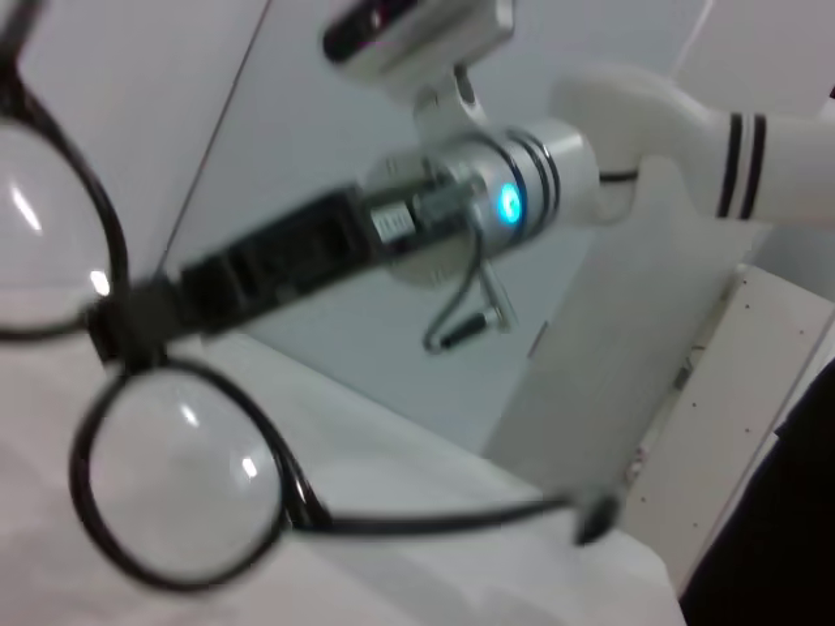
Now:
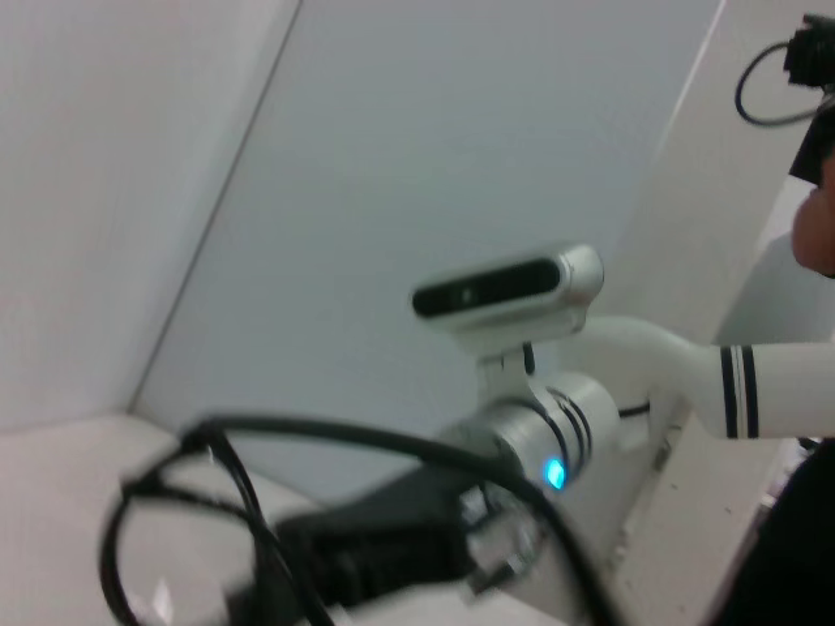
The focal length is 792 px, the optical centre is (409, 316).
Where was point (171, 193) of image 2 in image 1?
[193, 56]
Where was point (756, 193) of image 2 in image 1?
[800, 106]
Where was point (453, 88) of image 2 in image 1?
out of view
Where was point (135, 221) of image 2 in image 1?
[156, 80]
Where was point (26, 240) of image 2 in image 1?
[46, 84]
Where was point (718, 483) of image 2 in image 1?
[737, 401]
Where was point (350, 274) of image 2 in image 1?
[373, 152]
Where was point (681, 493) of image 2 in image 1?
[699, 411]
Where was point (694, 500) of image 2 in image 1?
[712, 417]
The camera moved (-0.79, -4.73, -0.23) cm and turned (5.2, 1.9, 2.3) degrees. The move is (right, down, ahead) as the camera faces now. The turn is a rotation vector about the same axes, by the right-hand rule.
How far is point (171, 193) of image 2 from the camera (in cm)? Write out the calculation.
Match in image 1: (193, 56)
Lens distortion: small
Corrected for the turn = (193, 56) rotated by (-5.2, -1.9, -2.3) degrees = (162, 141)
Parallax in y = 141 - 193 = -52 px
Pixels from centre = 141 - 316 = -175 px
Depth = (focal length * move down - pixels from centre * move ahead) / parallax = (792 * (-4.73) - (-175) * (-0.23)) / (-52) = (-3746.16 - 40.25) / (-52) = -3786.41 / (-52) = 72.8 cm
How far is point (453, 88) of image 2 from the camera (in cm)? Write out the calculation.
Match in image 1: out of view, so can't triangulate
Depth by eye ~ 80.1 cm
